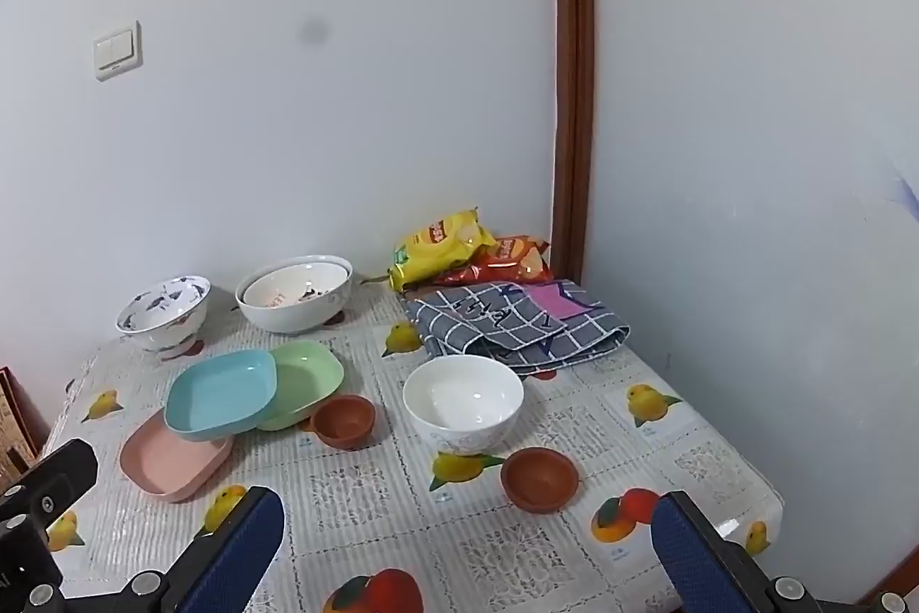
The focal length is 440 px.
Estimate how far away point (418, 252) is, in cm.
70.2
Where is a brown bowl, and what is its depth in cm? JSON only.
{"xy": [539, 478], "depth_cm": 40.3}
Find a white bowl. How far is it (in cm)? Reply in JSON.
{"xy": [461, 401], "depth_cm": 49.0}
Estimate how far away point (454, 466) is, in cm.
43.5
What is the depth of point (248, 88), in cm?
53.1
